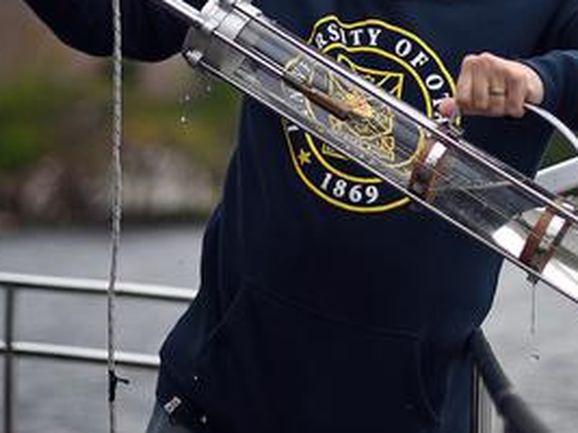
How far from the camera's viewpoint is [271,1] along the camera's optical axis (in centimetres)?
283

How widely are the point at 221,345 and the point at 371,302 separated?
0.90 ft

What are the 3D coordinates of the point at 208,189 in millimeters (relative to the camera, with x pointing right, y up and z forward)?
(-3391, 1152, 74924)

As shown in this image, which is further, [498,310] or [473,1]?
[498,310]

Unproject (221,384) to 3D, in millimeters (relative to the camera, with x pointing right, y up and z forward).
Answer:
(-104, -262, 2770)

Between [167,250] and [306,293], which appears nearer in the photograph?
[306,293]

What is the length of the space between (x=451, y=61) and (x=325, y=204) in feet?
0.95

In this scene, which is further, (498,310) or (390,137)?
(498,310)

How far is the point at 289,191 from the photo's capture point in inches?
106

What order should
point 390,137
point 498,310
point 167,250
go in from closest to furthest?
point 390,137, point 498,310, point 167,250

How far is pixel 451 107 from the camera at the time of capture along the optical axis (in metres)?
2.47

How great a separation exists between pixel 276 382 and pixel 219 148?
73758 mm

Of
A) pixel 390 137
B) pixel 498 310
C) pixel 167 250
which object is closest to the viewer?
pixel 390 137

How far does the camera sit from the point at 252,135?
2799mm

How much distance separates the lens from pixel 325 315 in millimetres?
2659

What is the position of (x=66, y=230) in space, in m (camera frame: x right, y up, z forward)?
(-9.61, -0.60, 76.58)

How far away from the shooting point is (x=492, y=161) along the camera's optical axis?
8.29ft

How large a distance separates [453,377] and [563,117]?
466 millimetres

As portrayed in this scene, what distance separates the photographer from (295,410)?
2686 millimetres

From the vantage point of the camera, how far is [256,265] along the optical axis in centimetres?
272

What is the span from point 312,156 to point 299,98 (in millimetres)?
136

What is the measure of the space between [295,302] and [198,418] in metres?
0.29

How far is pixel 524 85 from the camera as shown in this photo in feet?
7.72
